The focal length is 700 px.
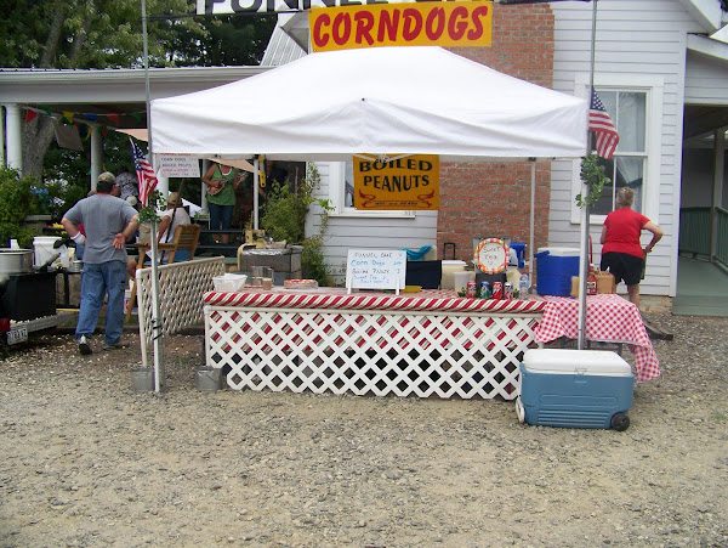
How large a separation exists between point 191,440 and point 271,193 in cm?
588

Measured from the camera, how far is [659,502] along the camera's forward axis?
383 cm

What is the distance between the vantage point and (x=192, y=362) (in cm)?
689

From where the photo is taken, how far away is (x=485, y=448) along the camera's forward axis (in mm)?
4602

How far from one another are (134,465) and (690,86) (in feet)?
29.7

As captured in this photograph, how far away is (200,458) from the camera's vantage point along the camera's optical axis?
440 cm

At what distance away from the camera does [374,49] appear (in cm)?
646

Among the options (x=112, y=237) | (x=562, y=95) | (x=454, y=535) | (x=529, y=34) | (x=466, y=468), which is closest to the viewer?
(x=454, y=535)

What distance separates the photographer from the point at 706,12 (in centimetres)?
922

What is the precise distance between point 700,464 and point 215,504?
9.76ft

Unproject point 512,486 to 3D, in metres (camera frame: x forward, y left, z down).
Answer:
(4.01, -0.85, 1.21)

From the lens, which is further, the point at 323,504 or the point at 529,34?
the point at 529,34

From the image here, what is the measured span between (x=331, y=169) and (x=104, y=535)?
275 inches

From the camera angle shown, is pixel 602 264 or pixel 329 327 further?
pixel 602 264

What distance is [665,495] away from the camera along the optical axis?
155 inches

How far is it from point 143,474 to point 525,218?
652 cm

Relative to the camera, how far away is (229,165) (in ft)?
37.1

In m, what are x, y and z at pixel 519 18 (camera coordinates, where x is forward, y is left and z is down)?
(9.27, -2.06, -3.36)

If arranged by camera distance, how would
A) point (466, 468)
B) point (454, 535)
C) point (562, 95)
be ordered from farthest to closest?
point (562, 95) > point (466, 468) > point (454, 535)

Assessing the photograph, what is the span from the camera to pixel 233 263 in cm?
1038

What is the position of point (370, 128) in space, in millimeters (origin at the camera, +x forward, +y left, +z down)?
(5293, -50, -1096)

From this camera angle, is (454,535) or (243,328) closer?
(454,535)

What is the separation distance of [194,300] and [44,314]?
1.58 m
